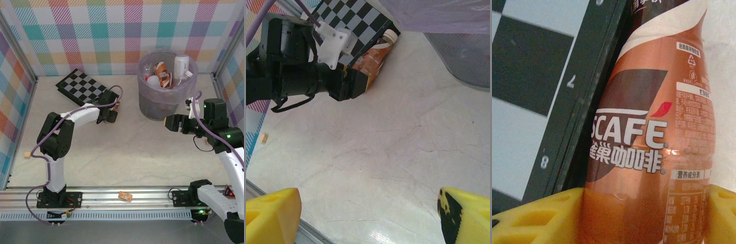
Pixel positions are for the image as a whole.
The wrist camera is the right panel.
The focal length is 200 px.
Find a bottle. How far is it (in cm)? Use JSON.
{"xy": [648, 127], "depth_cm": 6.9}
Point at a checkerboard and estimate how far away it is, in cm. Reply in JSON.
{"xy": [522, 96], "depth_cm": 9.3}
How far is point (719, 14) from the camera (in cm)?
12.2
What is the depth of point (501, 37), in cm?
9.5
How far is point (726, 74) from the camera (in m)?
0.120
